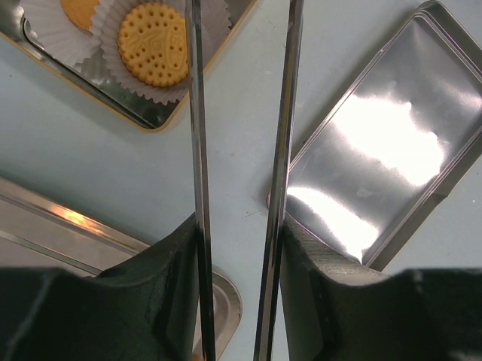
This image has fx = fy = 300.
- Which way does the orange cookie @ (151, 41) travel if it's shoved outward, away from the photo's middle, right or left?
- Left
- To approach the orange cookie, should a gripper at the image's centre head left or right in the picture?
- Left
